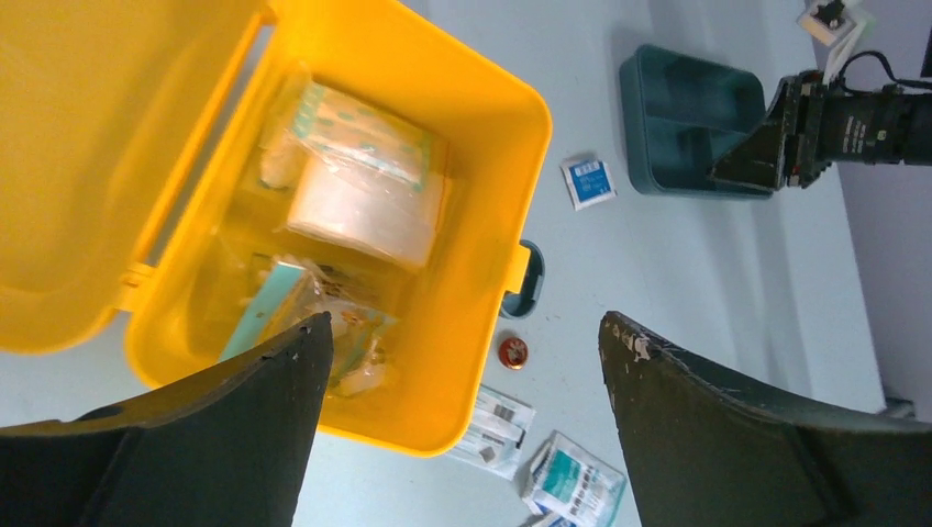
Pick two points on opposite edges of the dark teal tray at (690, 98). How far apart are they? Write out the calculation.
True size ≈ 15.3 cm
Opposite edges: (690, 57), (699, 194)
Size in pixels = √((699 - 690)² + (194 - 57)²) = 137 px
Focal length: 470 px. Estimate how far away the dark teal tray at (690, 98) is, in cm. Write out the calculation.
Depth = focal length × true size / size in pixels = 470 × 15.3 / 137 = 52.5 cm
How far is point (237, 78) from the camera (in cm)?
23.5
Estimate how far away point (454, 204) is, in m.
0.348
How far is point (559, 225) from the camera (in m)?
0.441
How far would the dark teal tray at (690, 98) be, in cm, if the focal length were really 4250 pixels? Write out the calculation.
Depth = focal length × true size / size in pixels = 4250 × 15.3 / 137 = 474.6 cm
